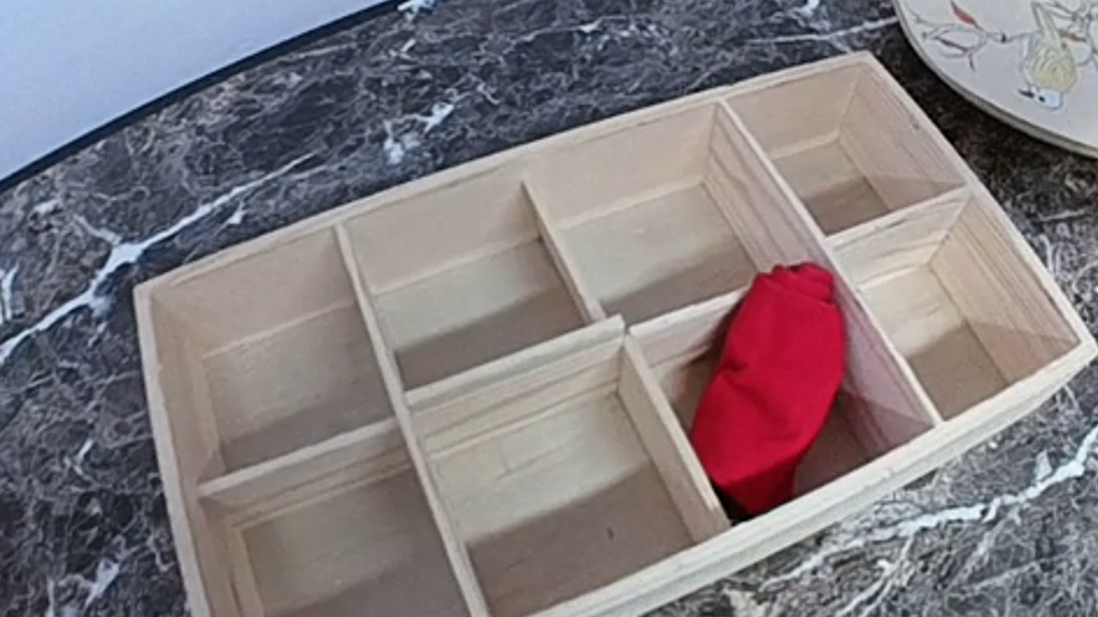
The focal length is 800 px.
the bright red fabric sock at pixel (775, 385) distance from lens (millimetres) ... 255
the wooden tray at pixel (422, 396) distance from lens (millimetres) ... 237
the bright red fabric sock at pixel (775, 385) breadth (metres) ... 0.040
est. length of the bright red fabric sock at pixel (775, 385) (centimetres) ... 8.0
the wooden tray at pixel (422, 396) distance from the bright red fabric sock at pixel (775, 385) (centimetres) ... 11.4
